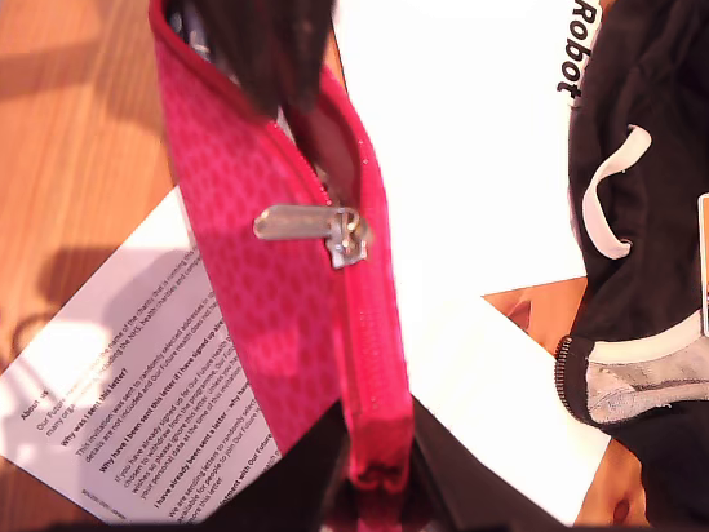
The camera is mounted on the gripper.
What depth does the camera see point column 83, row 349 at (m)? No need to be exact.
0.28 m

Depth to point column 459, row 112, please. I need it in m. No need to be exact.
0.37 m

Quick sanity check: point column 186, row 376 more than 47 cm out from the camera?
No

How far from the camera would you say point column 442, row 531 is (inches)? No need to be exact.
3 in

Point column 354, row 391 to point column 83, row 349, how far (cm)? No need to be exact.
22 cm

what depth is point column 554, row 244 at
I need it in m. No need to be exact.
0.38 m

